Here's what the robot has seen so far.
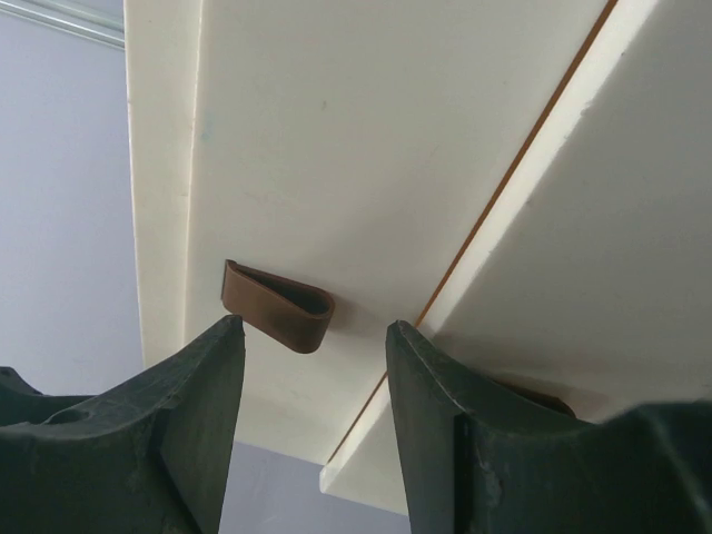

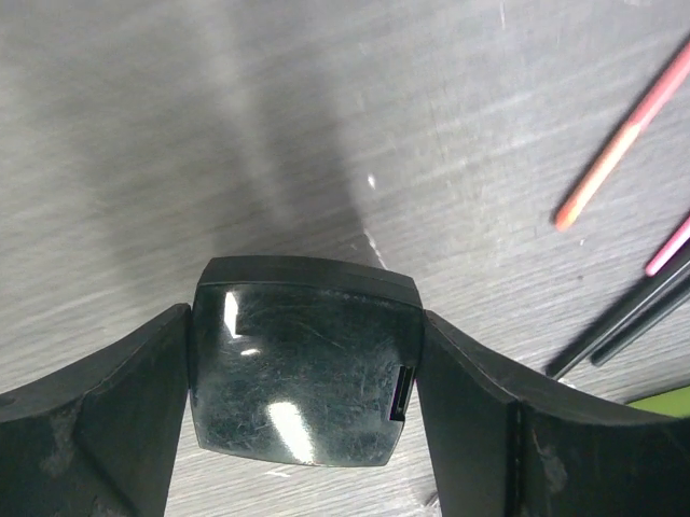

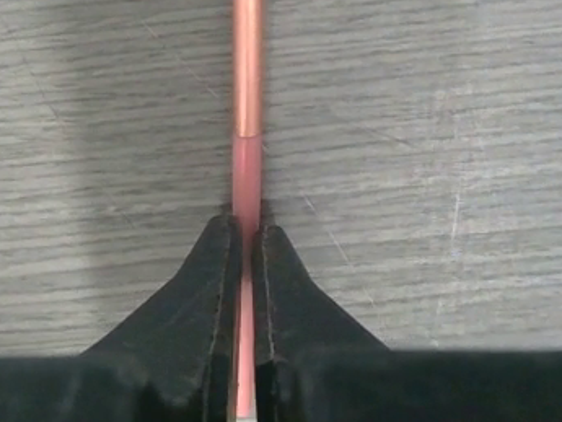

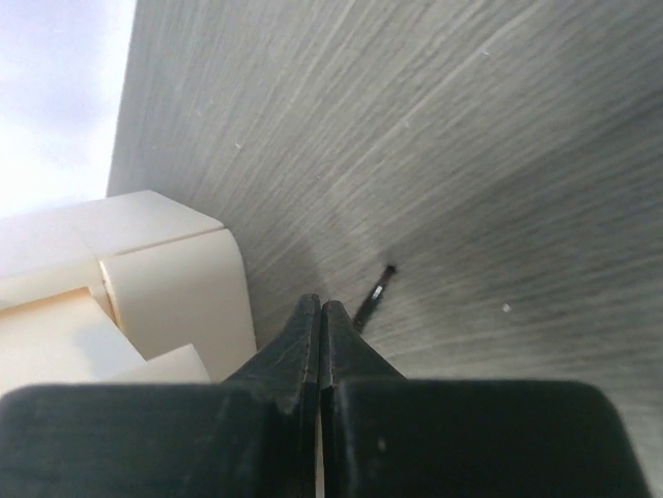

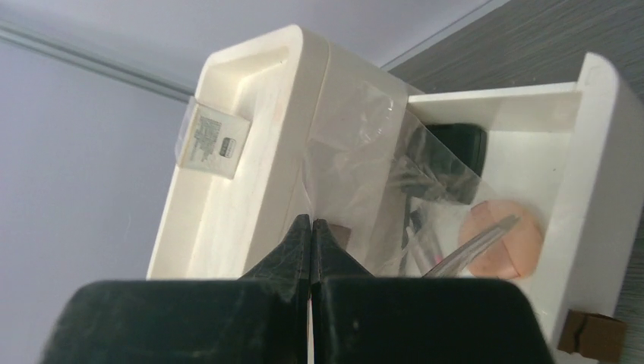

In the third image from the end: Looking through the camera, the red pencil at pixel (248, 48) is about 0.134 m away.
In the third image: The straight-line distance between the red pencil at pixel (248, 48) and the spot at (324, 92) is 0.018 m.
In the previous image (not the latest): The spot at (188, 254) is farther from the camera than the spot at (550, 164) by 0.147 m.
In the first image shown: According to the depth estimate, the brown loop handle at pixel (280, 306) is 0.145 m from the camera.
